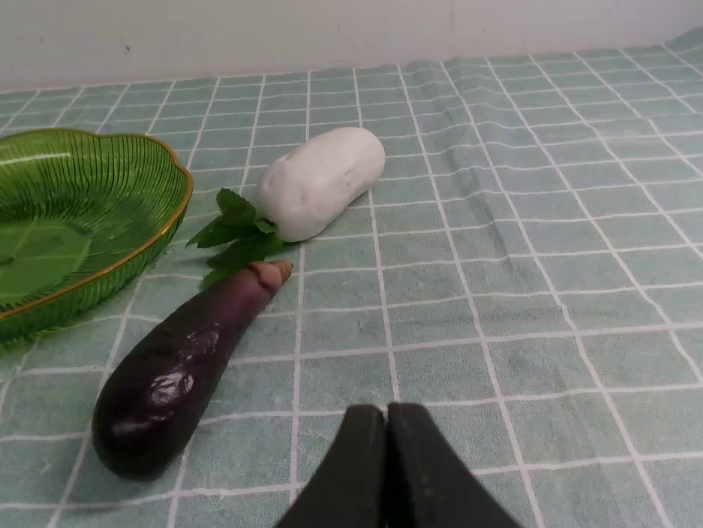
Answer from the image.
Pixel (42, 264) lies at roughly 0.44 metres from the camera.
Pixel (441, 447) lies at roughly 0.10 metres from the camera.
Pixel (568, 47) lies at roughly 0.74 metres from the camera.
